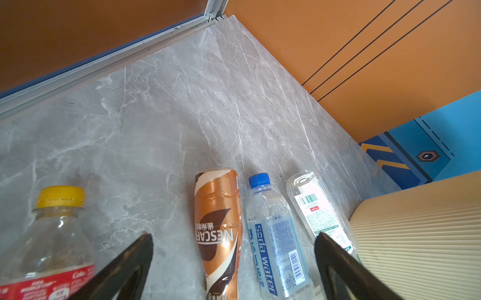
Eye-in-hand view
If a ripple spread out evenly in all directions from the camera, which object would it pass first, the pink-labelled bottle at (47, 265) or the blue-labelled bottle at (279, 260)? Answer: The pink-labelled bottle
A rangefinder aimed at the blue-labelled bottle at (279, 260) accidentally measured the pink-labelled bottle at (47, 265) instead. Is the resulting reading for the blue-labelled bottle at (279, 260) too low or too high? Answer: Too low
To tow the pink-labelled bottle at (47, 265) toward the nearer side edge of the picture, do you pull it right? Answer: No
If the image's left-right axis were reversed, which side of the pink-labelled bottle at (47, 265) would the blue cap at (259, 179) be on: left or right? Answer: Left
